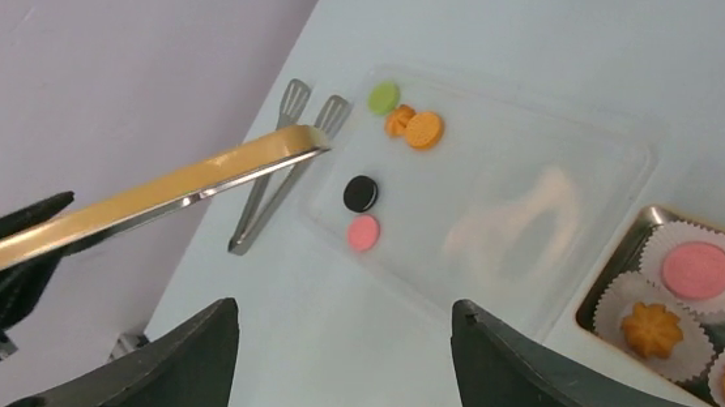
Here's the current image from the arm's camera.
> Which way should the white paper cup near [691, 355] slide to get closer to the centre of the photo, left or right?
left
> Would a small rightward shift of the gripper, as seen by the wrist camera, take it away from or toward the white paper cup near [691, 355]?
toward
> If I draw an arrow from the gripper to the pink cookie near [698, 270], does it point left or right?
right
